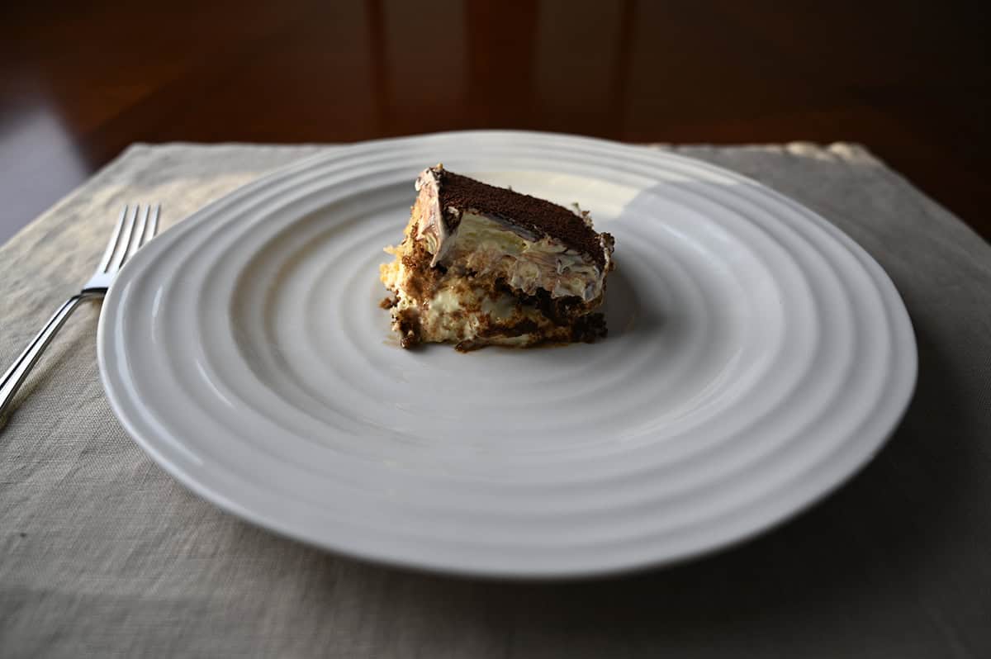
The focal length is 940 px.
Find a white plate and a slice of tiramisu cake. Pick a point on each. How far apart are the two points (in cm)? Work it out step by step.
White plate: pixel (509, 429), depth ~ 29.6 cm
Slice of tiramisu cake: pixel (495, 267), depth ~ 35.1 cm
Difference across the image ~ 5.5 cm
Depth difference = 35.1 - 29.6 = 5.5 cm
Total distance = sqrt(difference across the image**2 + depth difference**2) = sqrt(5.5**2 + 5.5**2) = 7.8 cm
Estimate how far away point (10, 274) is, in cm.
36.5
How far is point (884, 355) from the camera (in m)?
0.294
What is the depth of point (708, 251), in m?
0.375
